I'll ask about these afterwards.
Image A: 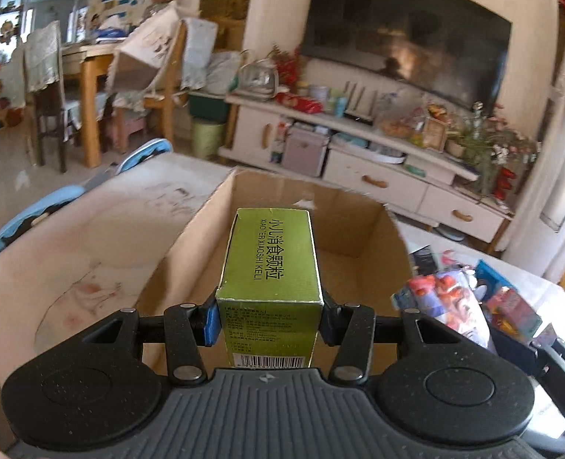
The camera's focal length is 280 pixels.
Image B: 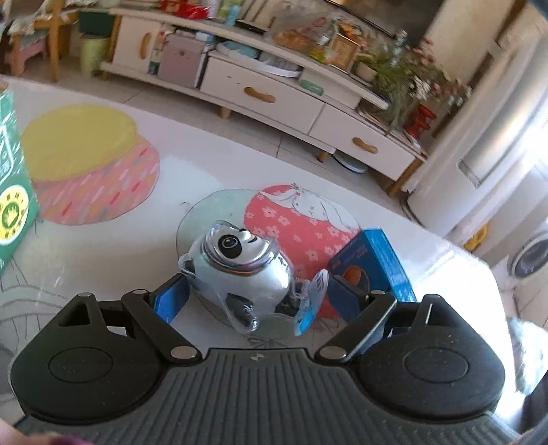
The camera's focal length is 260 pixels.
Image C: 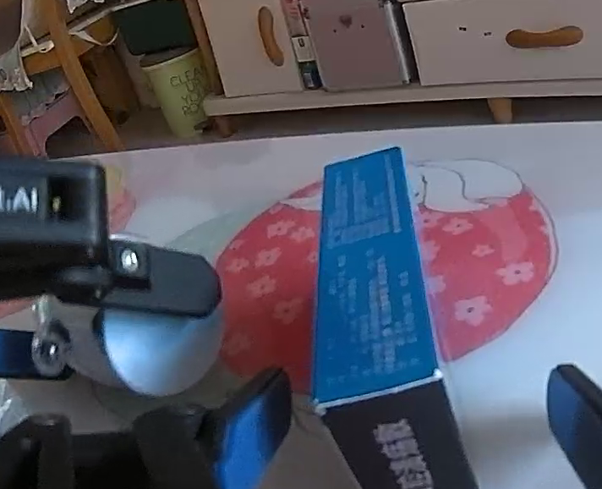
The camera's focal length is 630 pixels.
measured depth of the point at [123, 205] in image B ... 0.18 meters
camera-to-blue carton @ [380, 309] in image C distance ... 0.12 meters
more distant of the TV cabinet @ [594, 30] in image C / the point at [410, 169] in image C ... The TV cabinet @ [594, 30] in image C
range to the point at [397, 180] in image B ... 1.27 meters
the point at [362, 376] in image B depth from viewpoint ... 0.05 meters
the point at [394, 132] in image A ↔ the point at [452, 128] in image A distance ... 0.39 meters
